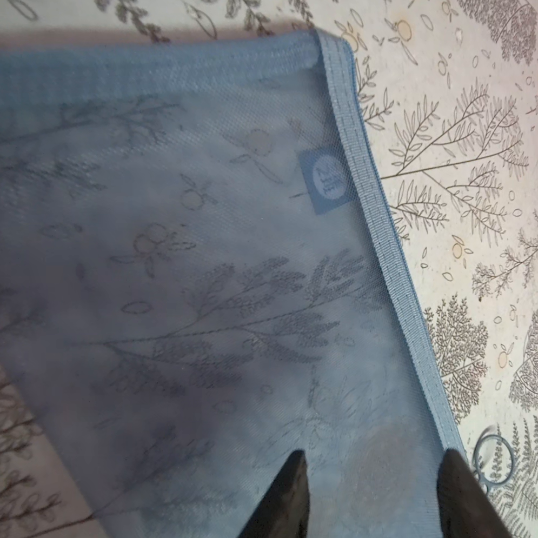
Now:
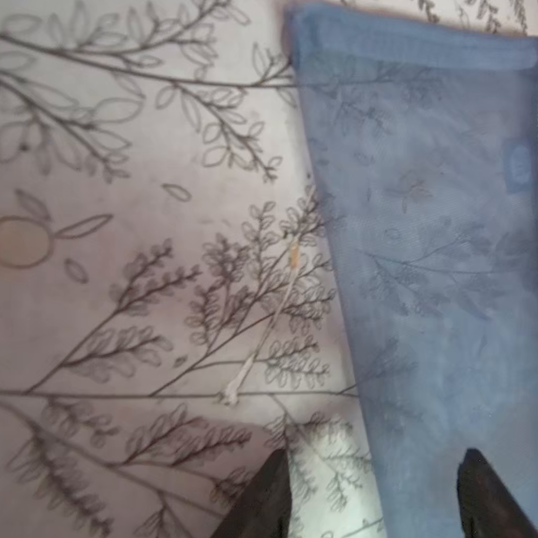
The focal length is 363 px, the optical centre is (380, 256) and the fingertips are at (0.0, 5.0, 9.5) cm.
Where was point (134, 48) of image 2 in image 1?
out of view
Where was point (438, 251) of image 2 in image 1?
[219, 307]
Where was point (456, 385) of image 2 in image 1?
[282, 444]
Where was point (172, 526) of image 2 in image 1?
out of view
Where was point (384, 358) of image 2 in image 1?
[156, 453]
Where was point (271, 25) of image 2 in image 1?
out of view
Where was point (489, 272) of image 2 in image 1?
[308, 307]
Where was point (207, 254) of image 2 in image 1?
out of view
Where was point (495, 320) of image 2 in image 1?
[327, 356]
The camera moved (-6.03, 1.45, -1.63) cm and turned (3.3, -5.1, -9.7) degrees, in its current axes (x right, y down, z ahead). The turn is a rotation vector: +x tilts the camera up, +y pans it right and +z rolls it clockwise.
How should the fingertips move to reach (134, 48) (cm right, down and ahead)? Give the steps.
Match in image 1: out of view, so can't triangulate
Depth ≈ 7.6 cm
Right of the camera ≈ -5.2 cm
Down from the camera ≈ -4.1 cm
From the fingertips = (right, down, depth) − fingertips = (-5.2, -4.1, 7.6) − (0.0, 5.0, 9.5) = (-5.2, -9.1, -1.9) cm
Is that point where the fingertips would close? no
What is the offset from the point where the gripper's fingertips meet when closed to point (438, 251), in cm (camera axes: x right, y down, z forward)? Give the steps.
Match in image 1: (219, 307)
Lens distortion: small
Without the rotation = (219, 307) rotated by (-3.3, 5.1, 9.7) degrees = (247, 302)
Disparity in x = 247 − 438 = -191 px
Pixels from centre = 247 − 380 = -133 px
Depth = (focal length × move right − pixels from centre × move ahead) / disparity = (363 × (-6.03) − (-133) × (-1.63)) / (-191) = (-2188.89 − 216.79) / (-191) = -2405.68 / (-191) = 12.6 cm
Right of the camera = (x − centre x) × depth / focal length = (438 − 380) × 12.6 / 363 = 2.0 cm
Down from the camera = (y − centre y) × depth / focal length = (251 − 256) × 12.6 / 363 = -0.2 cm
From the fingertips = (right, down, depth) − fingertips = (2.0, -0.2, 12.6) − (0.0, 5.0, 9.5) = (2.0, -5.2, 3.1) cm
Is that point where the fingertips would close? no
